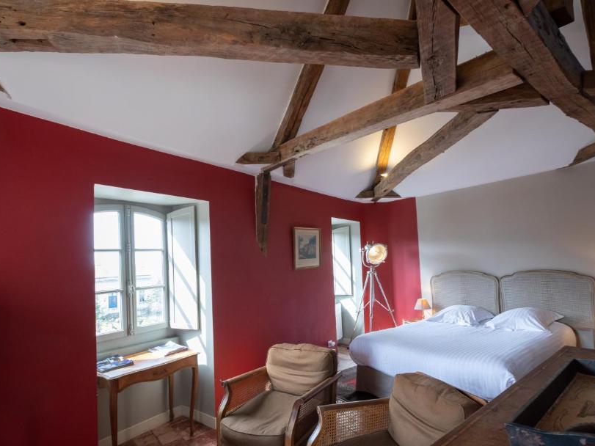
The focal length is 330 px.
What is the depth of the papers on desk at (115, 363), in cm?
286.7
